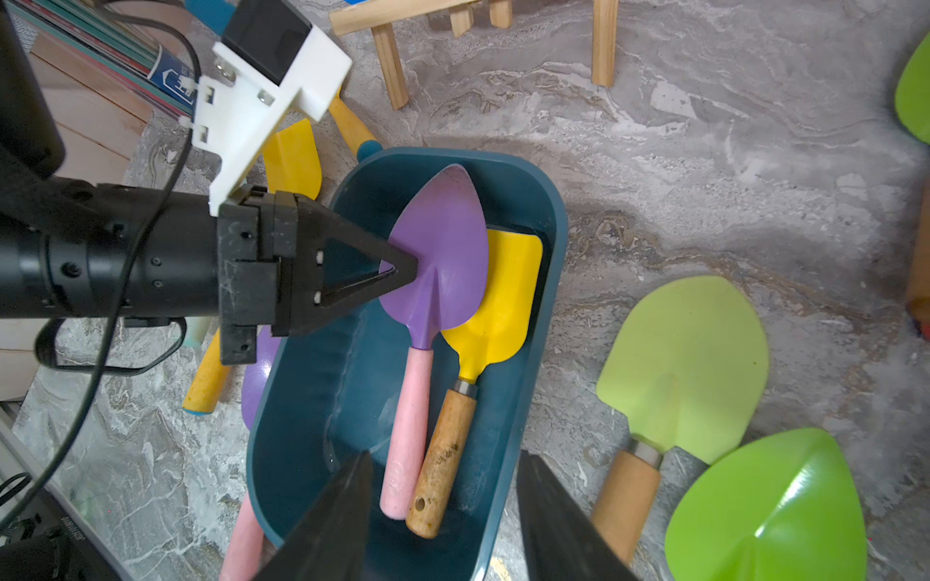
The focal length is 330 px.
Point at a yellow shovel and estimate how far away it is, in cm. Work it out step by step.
Pixel: (488, 340)
Endpoints: (416, 485), (529, 234)
Span in the image = sqrt((529 - 416)^2 + (485 - 234)^2) = 275 px
Physical span ≈ 17.0 cm
Distance from the camera = focal length * physical span / span in the image = 330 * 17.0 / 275 = 20.4 cm
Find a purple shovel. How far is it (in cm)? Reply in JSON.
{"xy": [441, 228], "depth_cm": 21.8}
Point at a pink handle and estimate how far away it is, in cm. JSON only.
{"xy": [408, 436], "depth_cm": 21.3}
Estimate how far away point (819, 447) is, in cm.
15.6
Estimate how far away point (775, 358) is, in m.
0.182
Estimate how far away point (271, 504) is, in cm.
21.0
